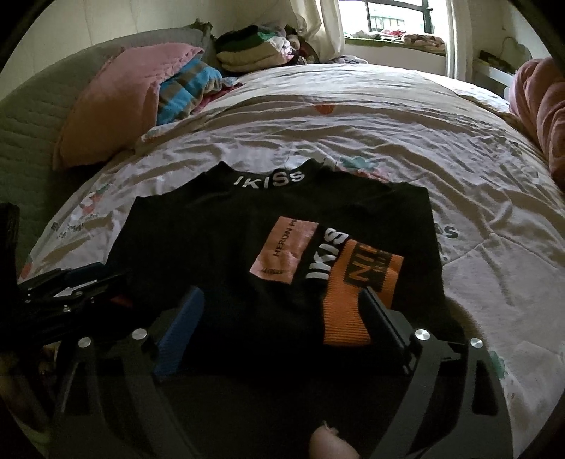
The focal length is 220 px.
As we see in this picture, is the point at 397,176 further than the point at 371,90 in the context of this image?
No

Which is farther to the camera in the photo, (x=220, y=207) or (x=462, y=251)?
(x=220, y=207)

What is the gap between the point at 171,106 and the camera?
1.668 feet

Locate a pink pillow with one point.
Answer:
(113,102)

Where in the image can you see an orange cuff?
[353, 300]

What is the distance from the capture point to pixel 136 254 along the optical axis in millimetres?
213

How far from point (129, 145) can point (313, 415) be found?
0.71m

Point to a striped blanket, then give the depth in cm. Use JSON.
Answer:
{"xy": [187, 92], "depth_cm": 56.5}

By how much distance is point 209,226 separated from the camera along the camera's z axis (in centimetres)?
23.2

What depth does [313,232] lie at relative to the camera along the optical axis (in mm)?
196

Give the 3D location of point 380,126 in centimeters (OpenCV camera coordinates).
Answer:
(18.3, -19.3, 33.6)

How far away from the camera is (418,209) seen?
18.9 centimetres

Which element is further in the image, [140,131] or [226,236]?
[140,131]

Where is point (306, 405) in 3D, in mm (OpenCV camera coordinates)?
(17, 113, 107)

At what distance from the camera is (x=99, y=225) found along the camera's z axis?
305 millimetres

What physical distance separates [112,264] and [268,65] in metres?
1.65

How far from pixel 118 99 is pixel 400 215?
73.3 centimetres

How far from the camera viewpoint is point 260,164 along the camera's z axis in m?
0.32

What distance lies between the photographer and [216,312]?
0.507ft

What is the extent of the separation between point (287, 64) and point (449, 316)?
1770mm
